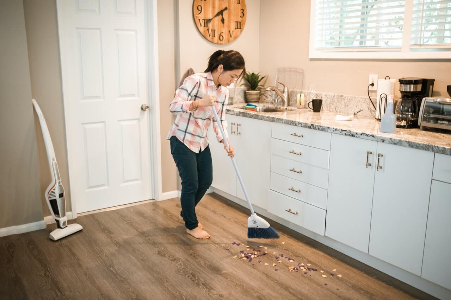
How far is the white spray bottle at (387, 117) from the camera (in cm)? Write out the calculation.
Endpoints: (390, 95), (387, 133)
True span ≈ 23.3 cm
Apparent span = √((390 - 387)² + (133 - 95)²) = 38 px
Focal length ≈ 400 px
Distance from the camera = focal length × true span / apparent span = 400 × 23.3 / 38 = 245.3 cm
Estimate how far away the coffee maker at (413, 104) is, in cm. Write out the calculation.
Endpoints: (414, 77), (414, 127)
True span ≈ 32.9 cm
Apparent span = 127 - 77 = 50 px
Distance from the camera = focal length × true span / apparent span = 400 × 32.9 / 50 = 263.2 cm
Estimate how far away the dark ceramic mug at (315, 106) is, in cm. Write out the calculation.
Endpoints: (307, 104), (322, 104)
True span ≈ 12.5 cm
Apparent span = 322 - 307 = 15 px
Distance from the camera = focal length × true span / apparent span = 400 × 12.5 / 15 = 333.3 cm
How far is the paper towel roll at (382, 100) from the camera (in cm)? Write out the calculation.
Endpoints: (386, 76), (380, 119)
True span ≈ 30.3 cm
Apparent span = √((386 - 380)² + (119 - 76)²) = 43 px
Distance from the camera = focal length × true span / apparent span = 400 × 30.3 / 43 = 281.9 cm
